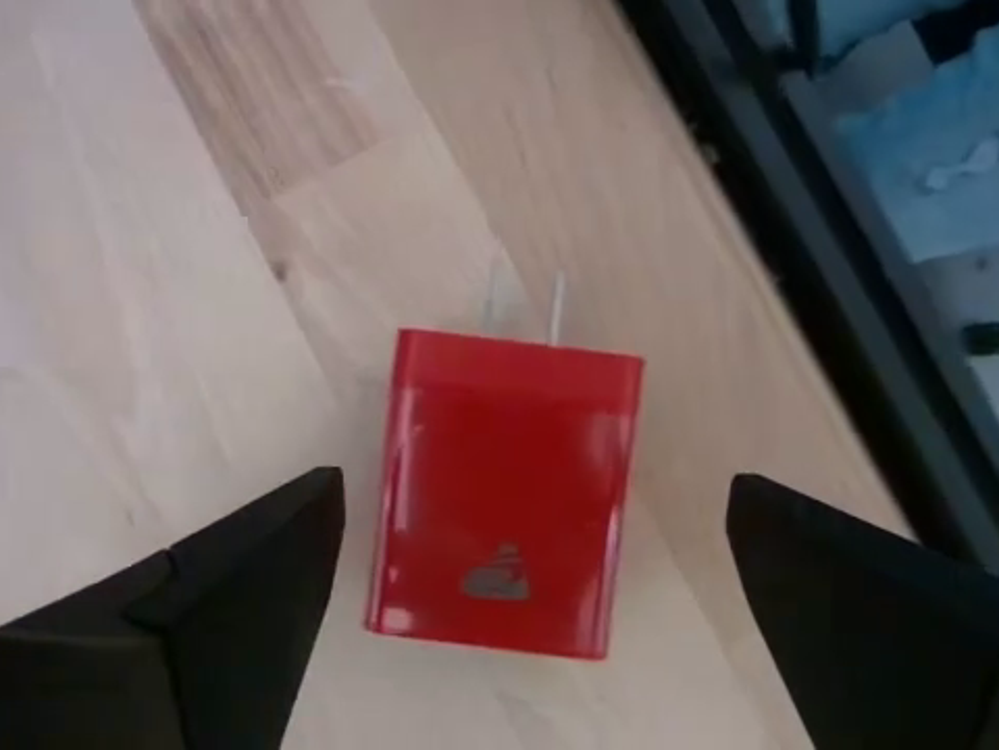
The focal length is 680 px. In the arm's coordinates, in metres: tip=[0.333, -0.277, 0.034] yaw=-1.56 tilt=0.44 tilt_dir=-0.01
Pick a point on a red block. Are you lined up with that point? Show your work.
Red block: pixel (502, 494)
Spot straight below the gripper: (527, 494)
Offset right in the image: about -0.004 m
Offset up in the image: about 0.000 m
Image right, in the arm's axes = (cos(yaw), sin(yaw)) = (cos(-1.56), sin(-1.56)) = (0.011, -1.000)
Image up, in the arm's axes = (-sin(yaw), cos(yaw)) = (1.000, 0.011)
Move = offset right * image right + offset up * image up = -0.004 * (0.011, -1.000) + 0.000 * (1.000, 0.011) = (0.000, 0.004) m
Target = tip + move = (0.333, -0.277) + (0.000, 0.004) = (0.333, -0.273) m
Length of the move = sqrt(0.000^2 + 0.004^2) = 0.004 m
Lined up (within 0.02 m)? 0.004 < 0.02, so yes
